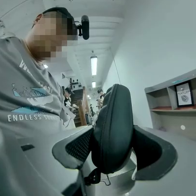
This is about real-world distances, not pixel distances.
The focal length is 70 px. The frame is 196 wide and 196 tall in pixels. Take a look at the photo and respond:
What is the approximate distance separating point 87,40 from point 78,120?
8.512 feet

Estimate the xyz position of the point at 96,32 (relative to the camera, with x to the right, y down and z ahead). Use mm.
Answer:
(-111, -1533, 1365)

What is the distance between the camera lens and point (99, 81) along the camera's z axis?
3.948 metres

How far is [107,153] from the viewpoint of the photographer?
0.077 metres

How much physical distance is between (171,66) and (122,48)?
3.710 ft

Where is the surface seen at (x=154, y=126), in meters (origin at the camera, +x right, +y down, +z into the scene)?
(0.654, 0.368, 0.706)

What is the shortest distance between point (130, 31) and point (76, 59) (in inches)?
70.45

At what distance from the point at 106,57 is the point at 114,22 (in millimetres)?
1292

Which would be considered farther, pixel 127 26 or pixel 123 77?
pixel 123 77

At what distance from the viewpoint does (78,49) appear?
6.086ft

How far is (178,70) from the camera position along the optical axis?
1.203ft

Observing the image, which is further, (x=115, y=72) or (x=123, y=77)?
(x=115, y=72)

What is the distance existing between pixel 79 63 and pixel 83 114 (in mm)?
1845

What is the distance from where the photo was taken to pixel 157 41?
0.471 meters

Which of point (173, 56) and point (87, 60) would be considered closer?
point (173, 56)

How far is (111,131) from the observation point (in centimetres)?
8.5

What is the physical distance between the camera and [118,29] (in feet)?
3.766

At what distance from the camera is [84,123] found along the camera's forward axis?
103.53 inches

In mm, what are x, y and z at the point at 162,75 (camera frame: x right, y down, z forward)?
(660, -228, 554)

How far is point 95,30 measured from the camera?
1.323 metres

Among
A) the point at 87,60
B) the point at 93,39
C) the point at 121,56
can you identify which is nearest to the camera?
the point at 121,56

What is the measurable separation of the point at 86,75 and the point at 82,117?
2035 mm

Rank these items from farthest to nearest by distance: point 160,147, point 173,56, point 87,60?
point 87,60 → point 173,56 → point 160,147
